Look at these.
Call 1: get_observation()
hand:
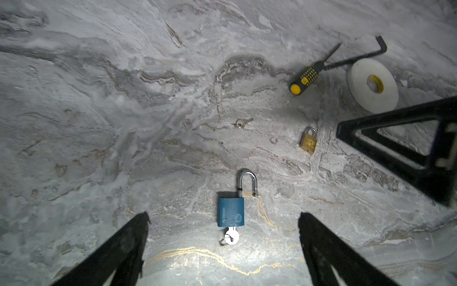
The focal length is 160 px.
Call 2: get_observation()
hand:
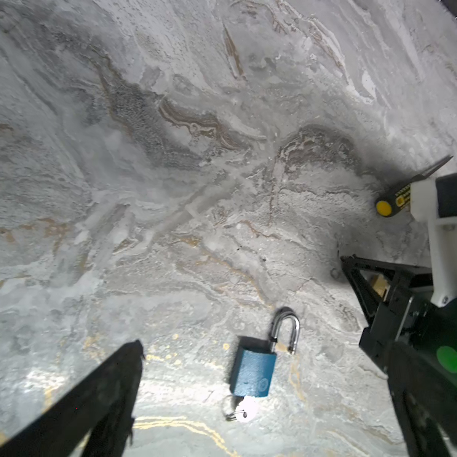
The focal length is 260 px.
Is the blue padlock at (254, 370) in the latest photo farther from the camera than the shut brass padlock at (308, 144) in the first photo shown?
No.

